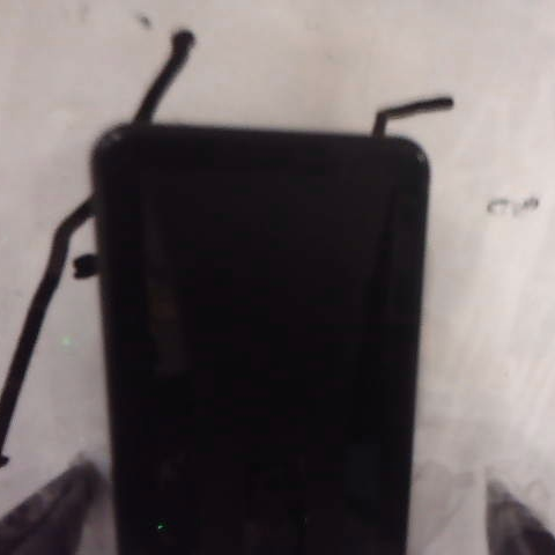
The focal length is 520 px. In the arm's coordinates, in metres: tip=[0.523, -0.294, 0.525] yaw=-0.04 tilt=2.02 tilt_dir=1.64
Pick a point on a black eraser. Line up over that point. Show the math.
Black eraser: pixel (261, 337)
Going straight down, the gripper lands at: (283, 489)
Gap right in the picture ≈ -0.010 m
Gap up in the picture ≈ 0.005 m
Picture right, in the arm's axes = (cos(yaw), sin(yaw)) = (cos(-0.04), sin(-0.04)) = (0.999, -0.040)
Picture up, in the arm's axes = (-sin(yaw), cos(yaw)) = (0.040, 0.999)
Move = gap right · picture right + gap up · picture up = -0.010 · (0.999, -0.040) + 0.005 · (0.040, 0.999) = (-0.010, 0.005) m
Goal = tip + move = (0.523, -0.294) + (-0.010, 0.005) = (0.513, -0.289) m
Distance to move = √((-0.010)² + 0.005²) = 0.011 m
Lined up already (within 0.02 m)? 0.011 < 0.02, so yes
